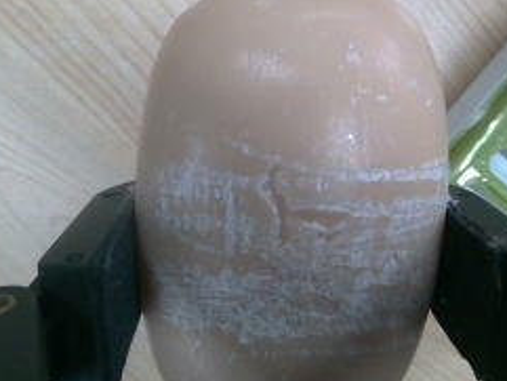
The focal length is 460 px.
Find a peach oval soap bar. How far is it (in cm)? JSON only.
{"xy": [291, 167], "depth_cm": 6.8}
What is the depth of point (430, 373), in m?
0.209
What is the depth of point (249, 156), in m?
0.069
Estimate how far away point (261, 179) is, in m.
0.069
